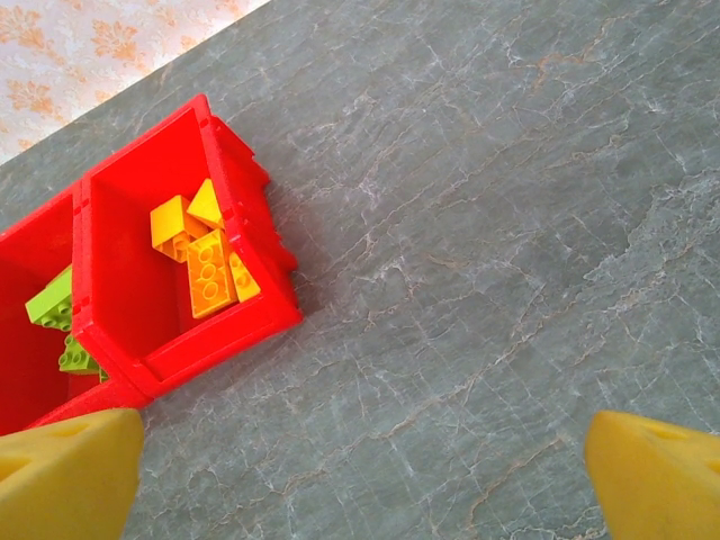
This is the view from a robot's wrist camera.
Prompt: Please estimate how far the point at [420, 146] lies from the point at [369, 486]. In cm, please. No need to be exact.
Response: 23

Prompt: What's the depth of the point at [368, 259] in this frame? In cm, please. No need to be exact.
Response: 30

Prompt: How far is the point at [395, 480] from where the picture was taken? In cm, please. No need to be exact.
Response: 24

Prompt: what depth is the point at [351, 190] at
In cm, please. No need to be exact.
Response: 33

